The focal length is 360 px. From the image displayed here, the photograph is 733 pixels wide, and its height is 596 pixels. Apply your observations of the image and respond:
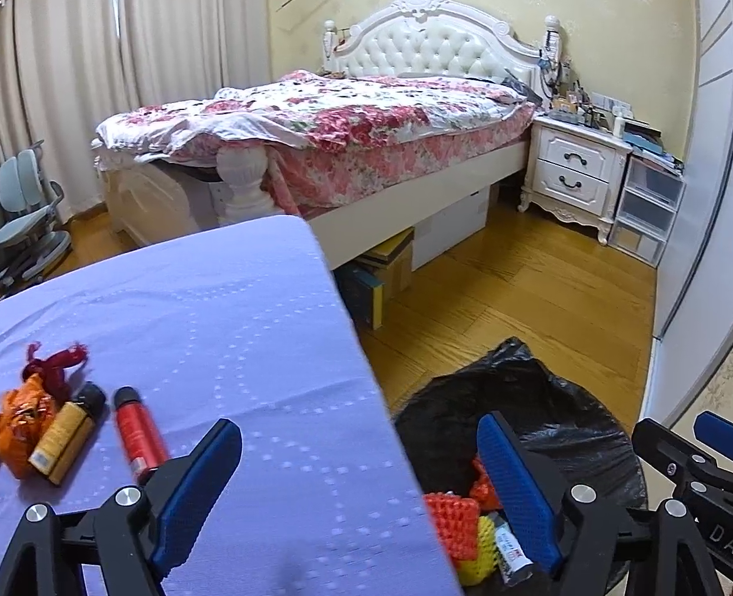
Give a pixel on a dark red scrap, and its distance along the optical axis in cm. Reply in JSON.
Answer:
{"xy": [52, 364], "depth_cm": 17.5}

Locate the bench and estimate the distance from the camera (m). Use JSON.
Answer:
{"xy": [212, 345], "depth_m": 0.222}

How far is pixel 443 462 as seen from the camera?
1.104 feet

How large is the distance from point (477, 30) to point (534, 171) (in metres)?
1.047

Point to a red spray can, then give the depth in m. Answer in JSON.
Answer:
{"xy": [138, 442], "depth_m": 0.139}

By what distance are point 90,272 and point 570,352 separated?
120.2 cm

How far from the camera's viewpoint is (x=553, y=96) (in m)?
1.670

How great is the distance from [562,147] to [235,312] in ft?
6.021

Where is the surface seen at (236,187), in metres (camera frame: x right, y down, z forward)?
(-0.234, -0.205, 0.609)

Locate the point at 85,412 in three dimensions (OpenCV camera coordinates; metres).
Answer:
(-0.166, 0.064, 0.157)

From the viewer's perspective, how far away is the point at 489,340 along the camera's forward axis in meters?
1.066

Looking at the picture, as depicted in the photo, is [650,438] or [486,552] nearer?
[650,438]

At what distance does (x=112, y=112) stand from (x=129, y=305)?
2750 millimetres

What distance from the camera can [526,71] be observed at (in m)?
1.699

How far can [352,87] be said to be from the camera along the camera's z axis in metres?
1.432

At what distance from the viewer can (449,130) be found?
1029 mm

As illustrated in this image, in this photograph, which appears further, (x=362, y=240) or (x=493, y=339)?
(x=493, y=339)

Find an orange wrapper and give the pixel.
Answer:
[19,425]

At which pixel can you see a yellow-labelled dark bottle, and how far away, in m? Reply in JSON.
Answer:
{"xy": [67, 438], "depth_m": 0.141}

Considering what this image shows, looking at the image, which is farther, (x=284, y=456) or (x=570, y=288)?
(x=570, y=288)

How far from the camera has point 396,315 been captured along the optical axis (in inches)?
45.46

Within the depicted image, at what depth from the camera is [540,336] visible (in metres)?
1.074
